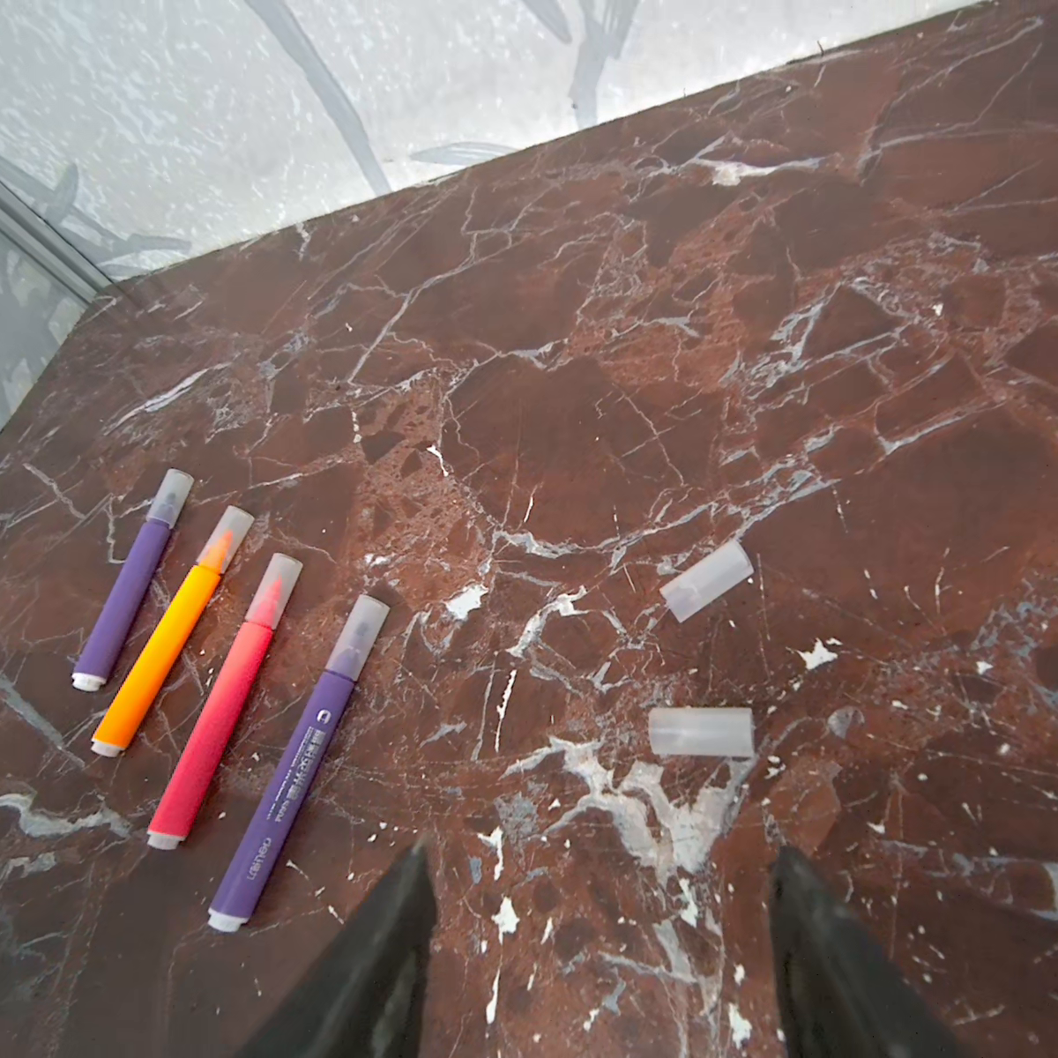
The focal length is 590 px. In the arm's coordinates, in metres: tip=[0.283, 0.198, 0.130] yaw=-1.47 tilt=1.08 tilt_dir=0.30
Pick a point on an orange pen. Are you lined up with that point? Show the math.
Orange pen: pixel (129, 707)
Spot straight below the gripper: (729, 912)
Error right in the image ≈ -0.298 m
Error up in the image ≈ 0.087 m
Image right, in the arm's axes = (cos(yaw), sin(yaw)) = (cos(-1.47), sin(-1.47)) = (0.101, -0.995)
Image up, in the arm's axes = (-sin(yaw), cos(yaw)) = (0.995, 0.101)
Move = error right × image right + error up × image up = -0.298 × (0.101, -0.995) + 0.087 × (0.995, 0.101) = (0.056, 0.305) m
New position = tip + move = (0.283, 0.198) + (0.056, 0.305) = (0.339, 0.503) m
Length of the move = √(0.056² + 0.305²) = 0.310 m
Lined up (within 0.02 m)? 0.310 ≥ 0.02, so no
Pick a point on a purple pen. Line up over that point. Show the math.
Purple pen: pixel (287, 791)
Spot straight below the gripper: (729, 912)
Error right in the image ≈ -0.180 m
Error up in the image ≈ 0.042 m
Image right, in the arm's axes = (cos(yaw), sin(yaw)) = (cos(-1.47), sin(-1.47)) = (0.101, -0.995)
Image up, in the arm's axes = (-sin(yaw), cos(yaw)) = (0.995, 0.101)
Move = error right × image right + error up × image up = -0.180 × (0.101, -0.995) + 0.042 × (0.995, 0.101) = (0.024, 0.183) m
New position = tip + move = (0.283, 0.198) + (0.024, 0.183) = (0.307, 0.381) m
Length of the move = √(0.024² + 0.183²) = 0.185 m
Lined up before the move (within 0.02 m)? 0.185 ≥ 0.02, so no
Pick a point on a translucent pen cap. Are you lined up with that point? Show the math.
Translucent pen cap: pixel (369, 611)
Spot straight below the gripper: (729, 912)
Error right in the image ≈ -0.157 m
Error up in the image ≈ 0.117 m
Image right, in the arm's axes = (cos(yaw), sin(yaw)) = (cos(-1.47), sin(-1.47)) = (0.101, -0.995)
Image up, in the arm's axes = (-sin(yaw), cos(yaw)) = (0.995, 0.101)
Move = error right × image right + error up × image up = -0.157 × (0.101, -0.995) + 0.117 × (0.995, 0.101) = (0.101, 0.168) m
New position = tip + move = (0.283, 0.198) + (0.101, 0.168) = (0.384, 0.366) m
Length of the move = √(0.101² + 0.168²) = 0.196 m
Lined up (within 0.02 m)? 0.196 ≥ 0.02, so no
